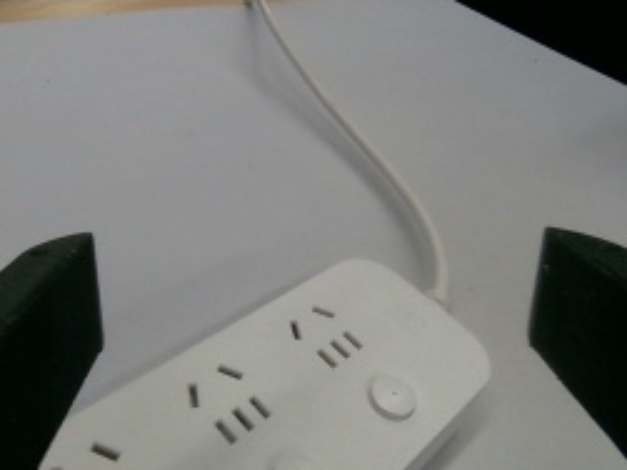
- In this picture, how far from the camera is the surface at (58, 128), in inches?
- approx. 11.3 in
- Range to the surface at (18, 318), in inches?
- approx. 2.7 in
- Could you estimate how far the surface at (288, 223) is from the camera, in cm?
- approx. 26.9 cm
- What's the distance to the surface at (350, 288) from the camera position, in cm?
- approx. 20.1 cm
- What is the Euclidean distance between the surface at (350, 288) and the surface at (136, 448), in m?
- approx. 0.094 m
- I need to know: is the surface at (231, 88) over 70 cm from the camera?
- nope
